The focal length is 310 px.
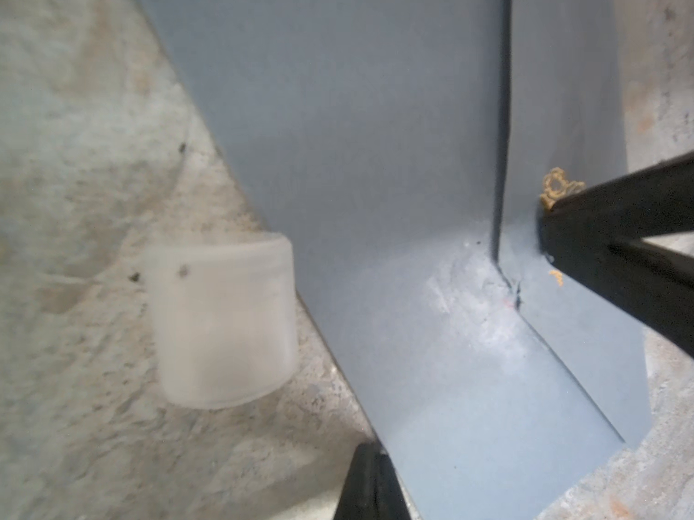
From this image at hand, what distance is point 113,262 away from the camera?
0.066 meters

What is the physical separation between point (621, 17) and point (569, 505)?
0.177 m

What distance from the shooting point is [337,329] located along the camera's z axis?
82 millimetres

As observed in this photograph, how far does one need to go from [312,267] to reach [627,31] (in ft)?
0.369

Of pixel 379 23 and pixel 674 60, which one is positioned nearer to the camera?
pixel 379 23

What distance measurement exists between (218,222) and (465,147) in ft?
0.210

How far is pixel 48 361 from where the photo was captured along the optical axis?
6.6 cm

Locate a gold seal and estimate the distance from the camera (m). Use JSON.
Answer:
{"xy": [558, 185], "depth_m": 0.091}

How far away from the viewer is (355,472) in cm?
7.5

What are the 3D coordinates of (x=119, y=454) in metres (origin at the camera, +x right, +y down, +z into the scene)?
(-0.053, 0.043, 0.073)

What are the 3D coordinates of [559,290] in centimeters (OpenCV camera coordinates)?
(7.1, 1.0, 9.8)

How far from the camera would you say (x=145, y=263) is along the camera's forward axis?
67 mm

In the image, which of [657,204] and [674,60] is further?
[674,60]

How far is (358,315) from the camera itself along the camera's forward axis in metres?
0.083

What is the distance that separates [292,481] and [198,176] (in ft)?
0.262

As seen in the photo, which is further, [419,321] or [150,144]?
[419,321]

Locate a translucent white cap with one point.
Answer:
(225, 323)

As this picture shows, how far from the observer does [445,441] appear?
9.9cm

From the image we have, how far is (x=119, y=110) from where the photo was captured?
0.063m
